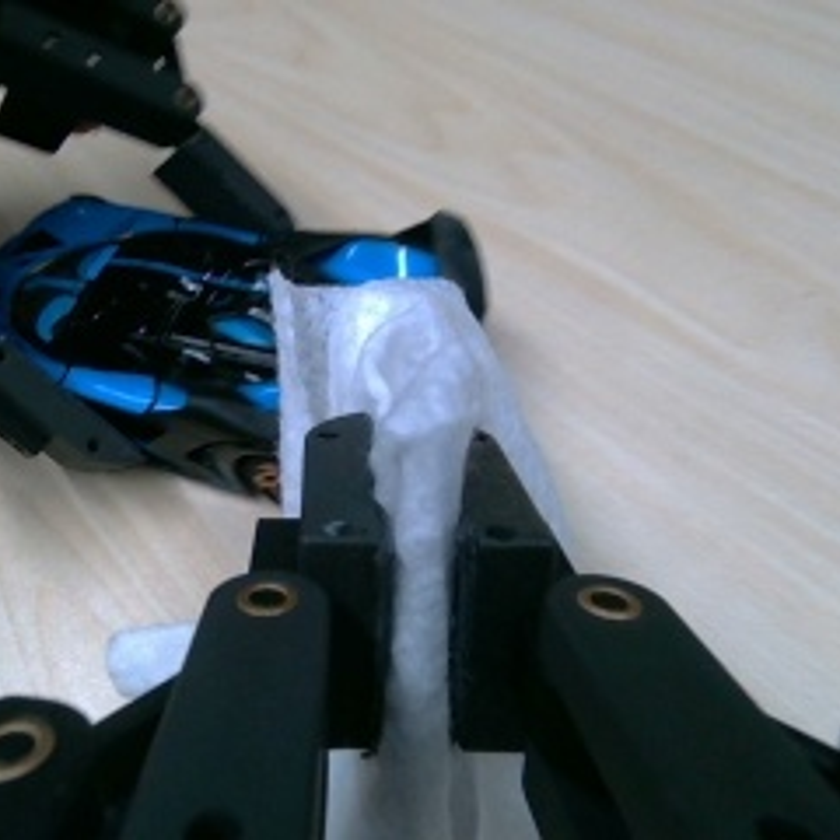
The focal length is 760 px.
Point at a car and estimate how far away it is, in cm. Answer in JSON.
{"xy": [124, 295], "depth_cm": 17.9}
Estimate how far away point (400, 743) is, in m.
0.081
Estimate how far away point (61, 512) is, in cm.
18.2
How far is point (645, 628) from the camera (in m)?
0.064
